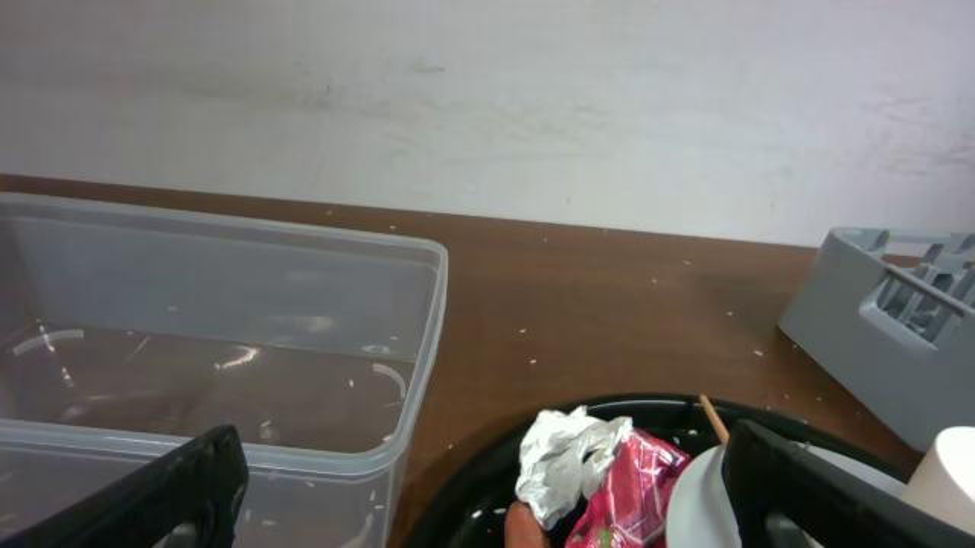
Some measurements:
Should the hand be moved left or right to match up with the round black tray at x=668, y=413?
1) left 2) right

2

How far to go forward till I'm level with the round black tray?
1) 6.8 cm 2) 11.4 cm 3) 19.0 cm 4) 4.1 cm

3

